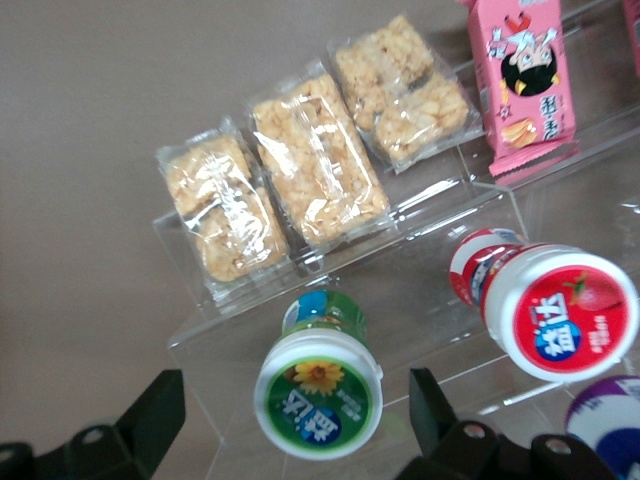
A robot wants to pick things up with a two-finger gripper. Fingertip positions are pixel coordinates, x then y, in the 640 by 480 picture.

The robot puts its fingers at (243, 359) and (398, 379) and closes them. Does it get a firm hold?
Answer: Yes

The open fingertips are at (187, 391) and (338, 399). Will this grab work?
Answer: No

